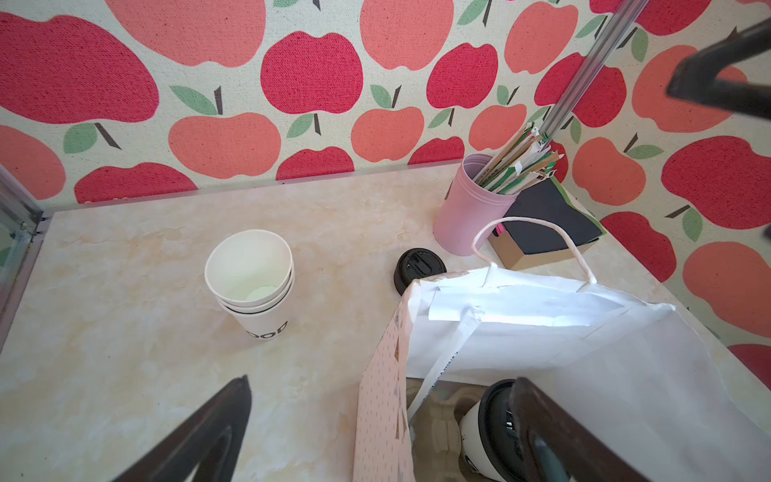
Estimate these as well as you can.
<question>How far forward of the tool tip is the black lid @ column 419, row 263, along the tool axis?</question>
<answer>33.2 centimetres along the approach axis.</answer>
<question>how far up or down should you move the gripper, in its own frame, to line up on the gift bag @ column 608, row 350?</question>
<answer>It's 10.9 centimetres down in the gripper's frame.</answer>
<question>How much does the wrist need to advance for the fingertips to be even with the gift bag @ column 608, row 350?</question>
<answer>About 11.1 centimetres along the axis.</answer>
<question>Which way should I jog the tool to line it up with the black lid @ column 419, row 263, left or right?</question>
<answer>I'd say right.</answer>
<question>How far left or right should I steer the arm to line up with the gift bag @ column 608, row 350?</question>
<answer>21.1 centimetres right, more or less.</answer>
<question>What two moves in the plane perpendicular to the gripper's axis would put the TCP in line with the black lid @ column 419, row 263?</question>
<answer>You'd move 7.3 centimetres right and 16.0 centimetres down.</answer>
